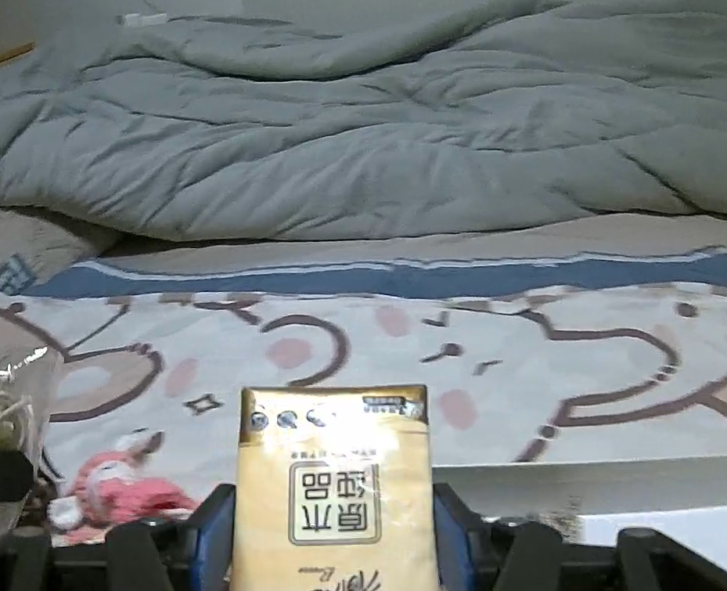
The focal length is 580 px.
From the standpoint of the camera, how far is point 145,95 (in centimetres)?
88.0

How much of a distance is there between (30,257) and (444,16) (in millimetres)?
814

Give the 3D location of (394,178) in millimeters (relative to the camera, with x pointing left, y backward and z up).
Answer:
(-41, -754, 154)

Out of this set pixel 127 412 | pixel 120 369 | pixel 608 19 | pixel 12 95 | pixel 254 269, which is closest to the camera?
pixel 127 412

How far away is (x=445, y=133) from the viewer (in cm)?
77.7

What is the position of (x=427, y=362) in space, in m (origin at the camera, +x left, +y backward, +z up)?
(-0.057, -0.513, -0.059)

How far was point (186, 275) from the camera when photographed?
2.350ft

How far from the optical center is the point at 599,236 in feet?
2.269

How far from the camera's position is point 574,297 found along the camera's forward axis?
0.551m

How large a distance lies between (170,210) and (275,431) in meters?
0.704

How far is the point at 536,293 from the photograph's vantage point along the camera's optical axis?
57.1cm

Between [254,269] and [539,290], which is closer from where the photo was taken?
[539,290]

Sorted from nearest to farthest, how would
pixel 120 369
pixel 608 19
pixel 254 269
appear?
pixel 120 369, pixel 254 269, pixel 608 19

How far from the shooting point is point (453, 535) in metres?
0.107

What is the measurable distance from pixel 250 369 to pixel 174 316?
0.131 m

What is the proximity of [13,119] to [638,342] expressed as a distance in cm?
85.3

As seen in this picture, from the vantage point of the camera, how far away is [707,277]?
1.861 feet

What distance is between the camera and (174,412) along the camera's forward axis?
49.0 centimetres

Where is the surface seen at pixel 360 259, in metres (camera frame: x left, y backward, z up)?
(0.004, -0.703, 0.044)

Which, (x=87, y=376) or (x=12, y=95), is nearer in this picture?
(x=87, y=376)

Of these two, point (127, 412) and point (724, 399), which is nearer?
point (724, 399)

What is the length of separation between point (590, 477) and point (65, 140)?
2.584 ft

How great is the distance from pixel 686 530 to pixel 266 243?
0.619 metres
